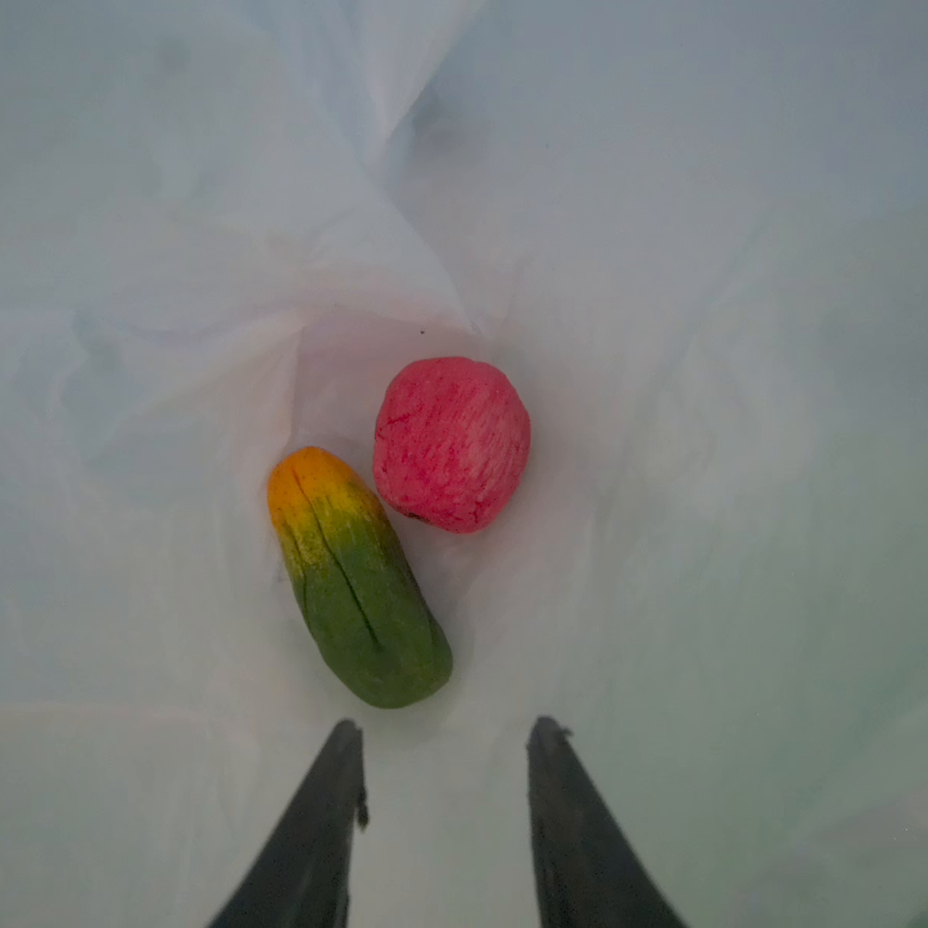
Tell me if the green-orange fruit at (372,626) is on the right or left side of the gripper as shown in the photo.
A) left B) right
A
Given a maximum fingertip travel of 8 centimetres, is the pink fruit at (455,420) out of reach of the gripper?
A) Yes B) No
A
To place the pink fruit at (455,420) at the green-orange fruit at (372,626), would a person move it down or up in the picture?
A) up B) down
B
